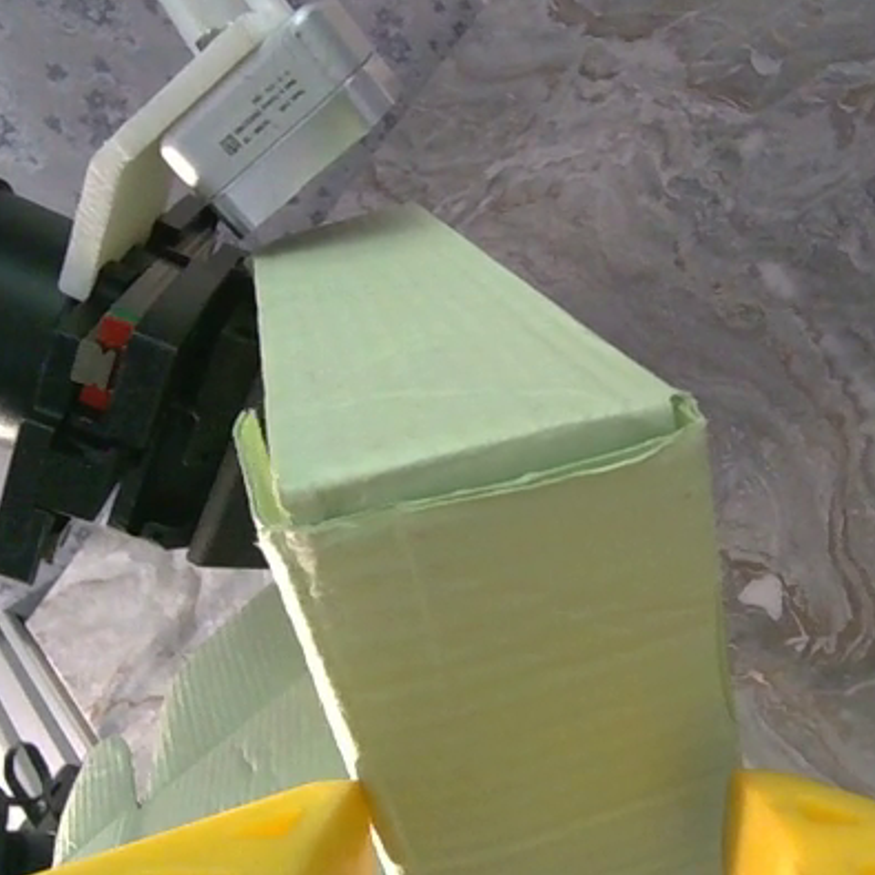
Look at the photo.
Operator: Depth of the paper box at (517, 625) from the viewer? Roughly is fine.
Robot: 83 millimetres
Operator: vertical gripper-frame offset to the paper box at (517, 625)? Roughly is fine.
Robot: 25 millimetres up
